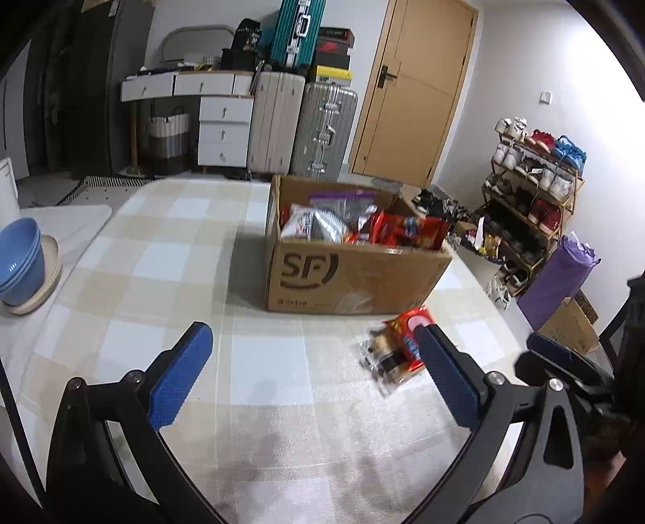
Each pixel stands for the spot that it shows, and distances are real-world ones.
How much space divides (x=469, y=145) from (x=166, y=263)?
2.97 meters

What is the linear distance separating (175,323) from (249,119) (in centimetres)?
179.2

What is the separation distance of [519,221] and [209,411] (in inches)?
87.22

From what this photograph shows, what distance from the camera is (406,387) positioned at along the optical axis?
258mm

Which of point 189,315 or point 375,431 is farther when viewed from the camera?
point 189,315

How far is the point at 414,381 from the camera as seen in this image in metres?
0.27

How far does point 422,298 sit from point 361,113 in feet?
7.86

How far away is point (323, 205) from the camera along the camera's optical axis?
36.3 centimetres

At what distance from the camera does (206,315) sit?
28.7 centimetres

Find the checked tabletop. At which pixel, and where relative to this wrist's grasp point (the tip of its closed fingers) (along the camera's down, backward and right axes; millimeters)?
(182, 258), offset (-27, -223, -216)

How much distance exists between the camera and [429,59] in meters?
1.82

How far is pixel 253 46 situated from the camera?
130.6cm

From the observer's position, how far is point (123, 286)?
0.918ft

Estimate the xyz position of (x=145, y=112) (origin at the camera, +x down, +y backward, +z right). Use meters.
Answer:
(-1.242, -1.504, -1.510)

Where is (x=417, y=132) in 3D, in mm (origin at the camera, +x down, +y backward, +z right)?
(-1373, -2373, 1131)

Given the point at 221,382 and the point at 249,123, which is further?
the point at 249,123

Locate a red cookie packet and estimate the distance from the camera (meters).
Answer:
[397,350], 0.282 meters

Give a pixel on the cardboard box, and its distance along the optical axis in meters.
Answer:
(347, 278), 0.296 meters

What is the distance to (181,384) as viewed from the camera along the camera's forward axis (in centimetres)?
7.5

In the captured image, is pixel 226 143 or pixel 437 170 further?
pixel 437 170
